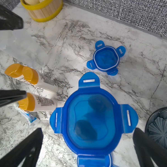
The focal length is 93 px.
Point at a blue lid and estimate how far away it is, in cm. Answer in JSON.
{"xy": [92, 120], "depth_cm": 13.3}
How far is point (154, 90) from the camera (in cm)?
26.1
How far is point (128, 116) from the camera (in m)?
0.123
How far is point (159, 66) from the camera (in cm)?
27.8
